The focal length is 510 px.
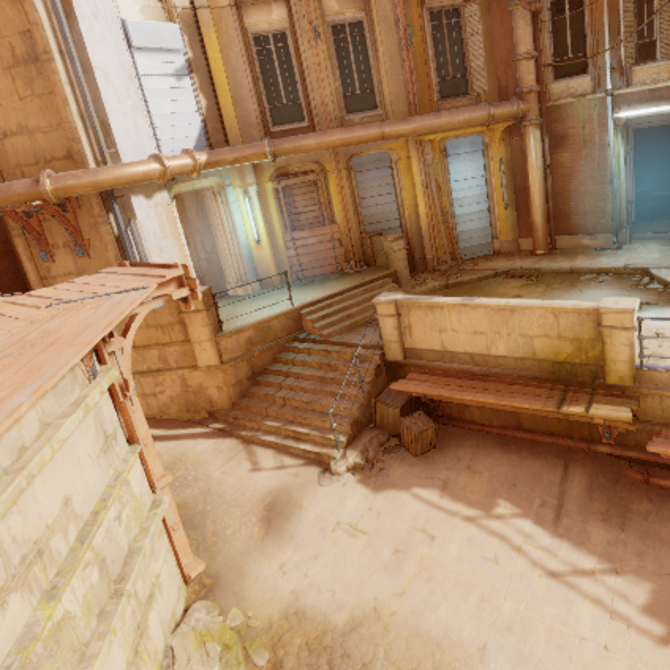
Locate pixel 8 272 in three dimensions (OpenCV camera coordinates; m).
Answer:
(-13.48, -2.79, 22.91)

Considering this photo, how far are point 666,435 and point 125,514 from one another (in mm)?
8445

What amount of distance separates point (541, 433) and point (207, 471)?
7.01 meters

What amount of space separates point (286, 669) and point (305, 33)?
14385 mm

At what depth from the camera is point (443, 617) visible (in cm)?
791

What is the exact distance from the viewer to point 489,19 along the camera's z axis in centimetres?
1369

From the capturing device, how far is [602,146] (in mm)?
13344

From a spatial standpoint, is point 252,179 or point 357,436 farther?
point 252,179

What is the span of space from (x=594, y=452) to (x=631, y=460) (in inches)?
25.1

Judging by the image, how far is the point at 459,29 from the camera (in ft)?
46.4

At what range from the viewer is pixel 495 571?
8.33m

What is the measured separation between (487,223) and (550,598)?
37.2ft

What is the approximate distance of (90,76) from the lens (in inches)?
454

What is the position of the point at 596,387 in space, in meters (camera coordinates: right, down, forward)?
(4.85, 0.96, 8.96)

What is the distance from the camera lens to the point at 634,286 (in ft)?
38.5

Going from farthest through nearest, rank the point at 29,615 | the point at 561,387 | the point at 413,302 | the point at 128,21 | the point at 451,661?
the point at 128,21, the point at 413,302, the point at 561,387, the point at 451,661, the point at 29,615

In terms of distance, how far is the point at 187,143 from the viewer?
13571 millimetres

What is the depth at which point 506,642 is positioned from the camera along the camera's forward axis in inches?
294

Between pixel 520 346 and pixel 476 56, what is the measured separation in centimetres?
966

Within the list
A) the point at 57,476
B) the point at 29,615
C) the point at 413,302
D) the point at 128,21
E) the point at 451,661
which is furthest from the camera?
the point at 128,21

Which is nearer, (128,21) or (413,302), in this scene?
(413,302)

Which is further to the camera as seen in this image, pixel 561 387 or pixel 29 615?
pixel 561 387

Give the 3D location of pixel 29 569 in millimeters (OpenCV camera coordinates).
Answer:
(-2857, 2187, 5507)
